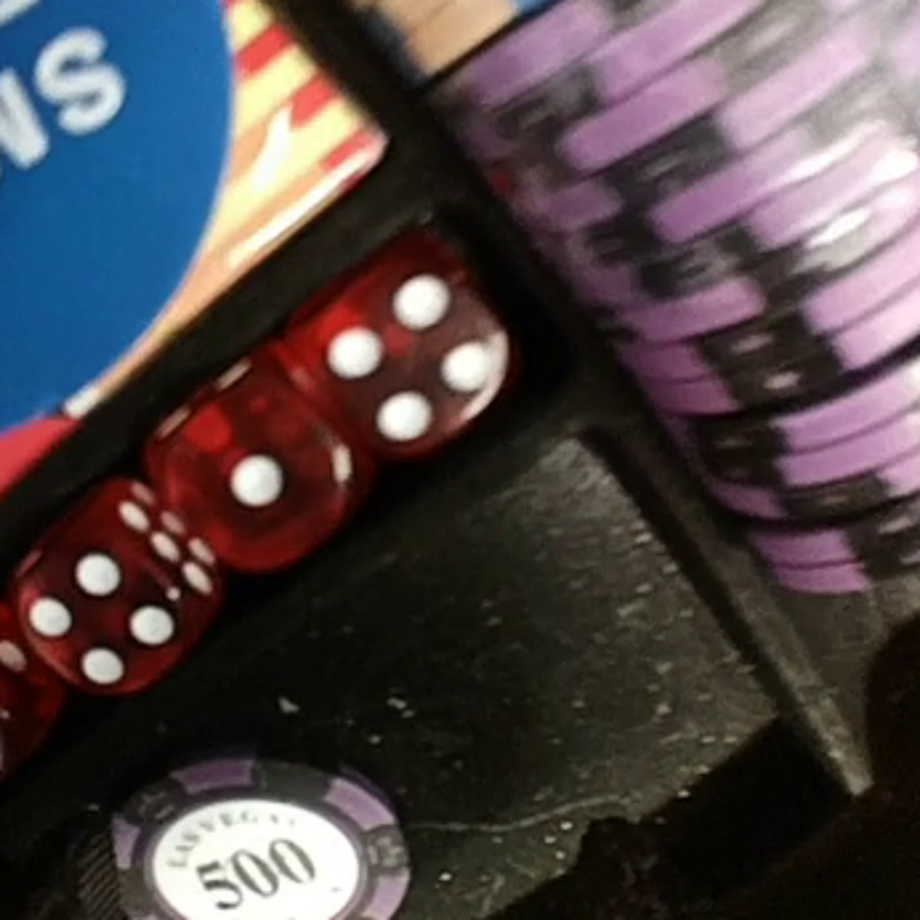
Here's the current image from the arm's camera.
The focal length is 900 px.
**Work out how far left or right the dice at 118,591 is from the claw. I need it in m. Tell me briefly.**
Around 0.021m left.

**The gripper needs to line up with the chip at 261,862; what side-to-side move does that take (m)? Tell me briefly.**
Probably 0.010m left.

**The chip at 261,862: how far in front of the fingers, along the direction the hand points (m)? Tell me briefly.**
Something like 0.006m.

